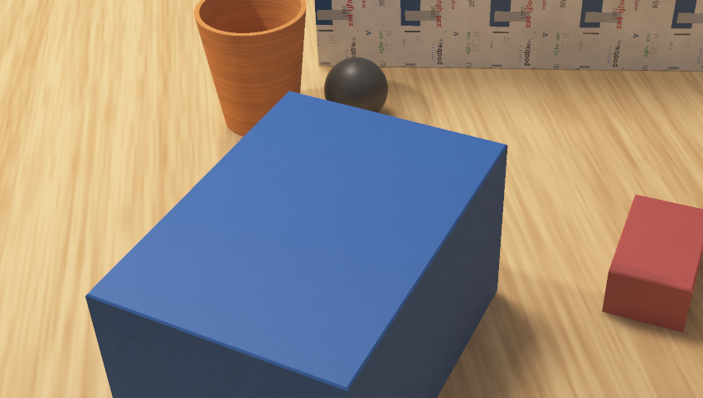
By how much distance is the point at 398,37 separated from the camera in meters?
0.682

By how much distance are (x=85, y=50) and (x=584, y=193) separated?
1.208 feet

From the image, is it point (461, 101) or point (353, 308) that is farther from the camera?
point (461, 101)

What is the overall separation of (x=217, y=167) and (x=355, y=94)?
17.9 centimetres

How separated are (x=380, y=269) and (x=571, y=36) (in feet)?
1.073

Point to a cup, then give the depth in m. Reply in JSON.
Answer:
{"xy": [254, 56], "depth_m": 0.592}

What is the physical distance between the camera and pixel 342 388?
14.02 inches

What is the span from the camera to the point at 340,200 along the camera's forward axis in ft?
1.436

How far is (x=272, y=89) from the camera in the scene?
2.007ft

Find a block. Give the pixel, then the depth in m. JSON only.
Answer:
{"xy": [656, 264], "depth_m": 0.492}

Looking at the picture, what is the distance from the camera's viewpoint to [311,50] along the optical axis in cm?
71.8

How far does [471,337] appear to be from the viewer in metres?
0.498

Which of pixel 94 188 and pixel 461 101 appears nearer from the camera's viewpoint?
pixel 94 188

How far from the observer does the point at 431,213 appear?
1.406 feet

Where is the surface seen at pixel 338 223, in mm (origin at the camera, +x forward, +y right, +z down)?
(426, -5, 10)

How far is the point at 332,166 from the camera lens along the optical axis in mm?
457

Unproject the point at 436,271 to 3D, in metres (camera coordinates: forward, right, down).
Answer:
(0.415, 0.034, 0.029)

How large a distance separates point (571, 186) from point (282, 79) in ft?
0.591

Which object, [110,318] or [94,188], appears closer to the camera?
[110,318]
